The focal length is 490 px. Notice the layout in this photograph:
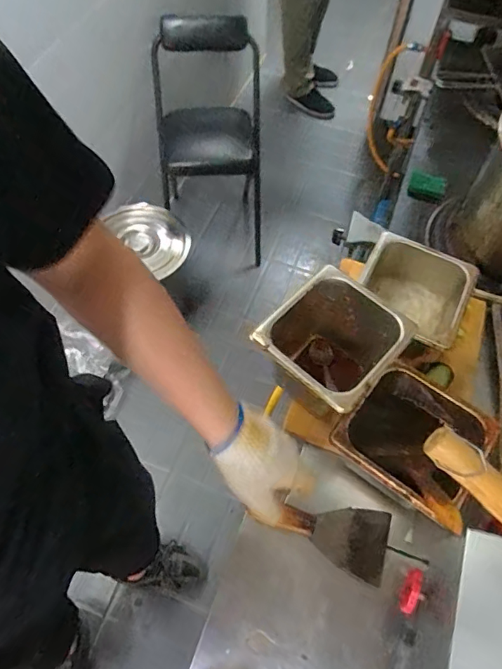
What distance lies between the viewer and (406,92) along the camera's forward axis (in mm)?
1335

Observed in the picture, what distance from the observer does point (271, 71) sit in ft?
6.93

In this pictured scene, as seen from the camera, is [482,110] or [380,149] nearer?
[482,110]

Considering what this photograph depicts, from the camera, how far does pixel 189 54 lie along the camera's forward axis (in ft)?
4.77

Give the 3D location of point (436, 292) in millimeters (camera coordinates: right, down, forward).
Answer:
(297, -67, 781)

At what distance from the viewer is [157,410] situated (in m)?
1.50

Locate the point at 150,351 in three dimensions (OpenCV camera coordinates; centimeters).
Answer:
(-10.0, 1.7, 48.3)

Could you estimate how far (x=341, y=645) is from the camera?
597 millimetres

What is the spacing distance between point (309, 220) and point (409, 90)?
2.129 ft

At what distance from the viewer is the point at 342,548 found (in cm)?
65.1

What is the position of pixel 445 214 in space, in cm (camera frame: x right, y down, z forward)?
(40.3, -24.9, 100.7)

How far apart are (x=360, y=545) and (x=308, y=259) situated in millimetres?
1305

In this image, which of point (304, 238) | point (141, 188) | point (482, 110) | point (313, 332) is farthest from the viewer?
point (304, 238)

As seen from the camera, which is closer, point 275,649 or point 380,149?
point 275,649

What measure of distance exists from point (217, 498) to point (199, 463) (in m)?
0.12

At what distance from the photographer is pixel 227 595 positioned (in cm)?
63.1

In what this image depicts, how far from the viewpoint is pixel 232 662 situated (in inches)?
23.05

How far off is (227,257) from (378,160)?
29.29 inches

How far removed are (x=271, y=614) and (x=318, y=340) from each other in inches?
15.27

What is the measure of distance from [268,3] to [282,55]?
199mm

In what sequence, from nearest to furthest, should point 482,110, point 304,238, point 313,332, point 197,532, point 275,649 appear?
1. point 275,649
2. point 313,332
3. point 482,110
4. point 197,532
5. point 304,238

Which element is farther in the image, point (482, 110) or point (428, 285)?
point (482, 110)

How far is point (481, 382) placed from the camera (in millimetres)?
769
